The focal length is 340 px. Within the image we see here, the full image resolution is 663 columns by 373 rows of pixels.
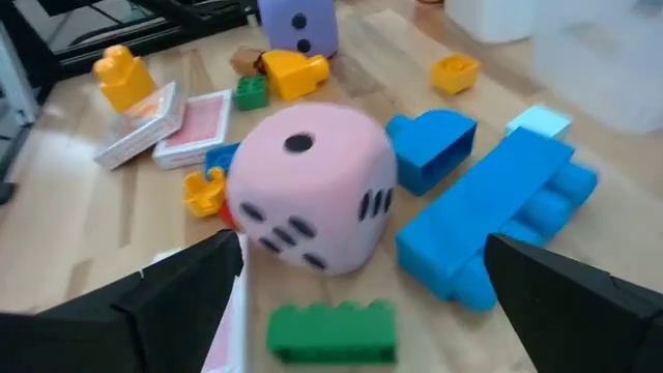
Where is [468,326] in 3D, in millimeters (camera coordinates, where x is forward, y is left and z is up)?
(185, -76, -76)

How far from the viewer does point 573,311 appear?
73 millimetres

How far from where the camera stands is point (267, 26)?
0.374 meters

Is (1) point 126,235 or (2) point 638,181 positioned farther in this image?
(1) point 126,235

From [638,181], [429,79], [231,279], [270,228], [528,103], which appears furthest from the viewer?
[429,79]

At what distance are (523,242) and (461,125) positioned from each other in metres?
0.169

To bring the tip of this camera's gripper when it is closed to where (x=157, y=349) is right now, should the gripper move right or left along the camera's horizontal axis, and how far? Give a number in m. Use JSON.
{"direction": "left", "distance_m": 0.045}

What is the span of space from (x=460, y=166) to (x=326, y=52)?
23.0cm

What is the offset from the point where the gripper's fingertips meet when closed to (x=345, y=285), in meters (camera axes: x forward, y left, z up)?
(0.103, 0.002, -0.043)

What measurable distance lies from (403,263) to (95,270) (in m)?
0.226

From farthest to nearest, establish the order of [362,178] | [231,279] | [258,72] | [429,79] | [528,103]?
[258,72], [429,79], [528,103], [362,178], [231,279]

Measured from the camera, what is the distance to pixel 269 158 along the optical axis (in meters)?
0.182

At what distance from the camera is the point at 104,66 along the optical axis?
0.371 metres

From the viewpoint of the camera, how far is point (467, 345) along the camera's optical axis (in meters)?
0.178

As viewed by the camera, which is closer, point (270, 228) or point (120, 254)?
point (270, 228)

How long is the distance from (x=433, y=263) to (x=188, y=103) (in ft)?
0.990

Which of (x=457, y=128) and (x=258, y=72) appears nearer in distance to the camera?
(x=457, y=128)

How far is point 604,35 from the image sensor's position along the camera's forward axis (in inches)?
9.33

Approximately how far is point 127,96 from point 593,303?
447 mm

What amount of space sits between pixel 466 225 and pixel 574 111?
7.18 inches

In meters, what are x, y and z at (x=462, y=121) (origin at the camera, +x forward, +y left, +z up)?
(0.251, -0.098, 0.049)

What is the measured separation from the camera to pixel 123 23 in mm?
587

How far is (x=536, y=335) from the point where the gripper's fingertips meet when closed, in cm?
5.1

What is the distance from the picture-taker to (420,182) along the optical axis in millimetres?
238

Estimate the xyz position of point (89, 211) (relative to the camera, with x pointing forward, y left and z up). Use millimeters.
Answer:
(296, 214, -21)

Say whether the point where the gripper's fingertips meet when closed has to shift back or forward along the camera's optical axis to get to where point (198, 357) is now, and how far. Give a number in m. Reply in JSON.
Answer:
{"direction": "back", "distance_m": 0.026}

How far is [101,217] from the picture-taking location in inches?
11.41
